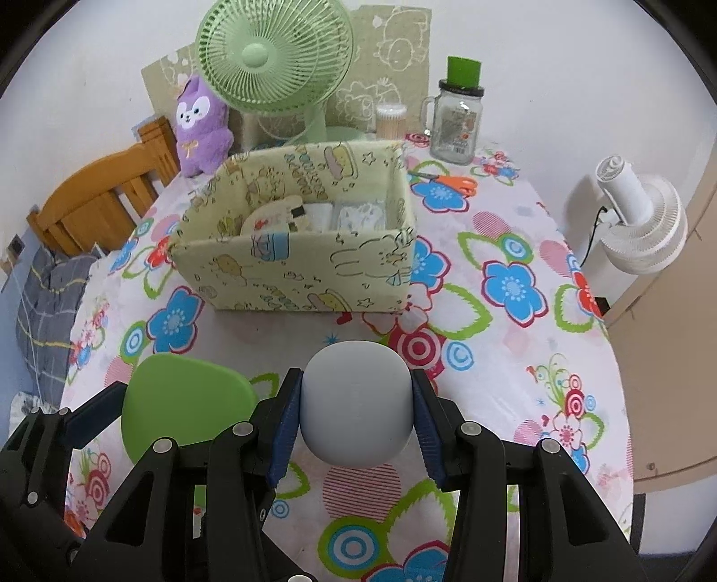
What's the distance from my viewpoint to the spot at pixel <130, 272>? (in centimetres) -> 31.4 cm.
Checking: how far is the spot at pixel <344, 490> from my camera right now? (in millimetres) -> 171 mm.
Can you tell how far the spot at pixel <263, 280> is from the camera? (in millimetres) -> 207 mm.
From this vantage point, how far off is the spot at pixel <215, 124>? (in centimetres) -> 37.8 cm.
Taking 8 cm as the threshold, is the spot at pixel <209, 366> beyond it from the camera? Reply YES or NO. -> YES.
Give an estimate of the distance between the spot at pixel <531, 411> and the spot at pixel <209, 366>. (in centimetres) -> 23.8 cm.
